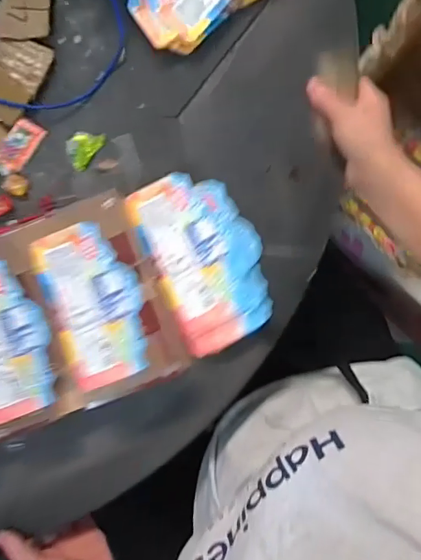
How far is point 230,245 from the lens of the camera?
44.4 cm

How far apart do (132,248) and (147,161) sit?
0.340ft

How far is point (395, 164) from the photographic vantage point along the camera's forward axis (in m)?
0.429

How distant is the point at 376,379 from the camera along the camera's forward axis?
524 mm

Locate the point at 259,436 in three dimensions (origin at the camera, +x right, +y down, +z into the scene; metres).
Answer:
(0.053, 0.170, 0.501)

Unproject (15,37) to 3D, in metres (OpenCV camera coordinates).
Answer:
(-0.201, -0.250, 0.475)

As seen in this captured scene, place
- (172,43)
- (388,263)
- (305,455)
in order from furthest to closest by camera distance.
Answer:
(388,263), (172,43), (305,455)

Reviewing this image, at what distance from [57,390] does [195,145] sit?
280 mm

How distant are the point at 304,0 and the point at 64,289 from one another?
1.266ft

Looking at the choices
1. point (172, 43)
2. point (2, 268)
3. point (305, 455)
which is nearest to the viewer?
point (305, 455)

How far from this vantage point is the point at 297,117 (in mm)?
471

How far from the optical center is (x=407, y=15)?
0.598 metres

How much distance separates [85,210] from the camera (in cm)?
42.5

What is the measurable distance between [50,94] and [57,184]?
0.094 metres

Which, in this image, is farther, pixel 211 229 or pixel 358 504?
pixel 211 229

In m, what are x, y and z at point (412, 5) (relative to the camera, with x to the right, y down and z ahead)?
(0.260, -0.353, 0.596)

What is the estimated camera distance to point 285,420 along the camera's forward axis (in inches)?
19.71

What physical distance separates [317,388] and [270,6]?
0.415 meters

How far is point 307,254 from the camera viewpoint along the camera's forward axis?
46.1 centimetres

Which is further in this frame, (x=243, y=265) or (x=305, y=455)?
(x=243, y=265)

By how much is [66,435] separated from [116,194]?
0.840ft

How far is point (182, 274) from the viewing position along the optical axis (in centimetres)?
44.4

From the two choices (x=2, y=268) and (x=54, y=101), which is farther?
(x=54, y=101)
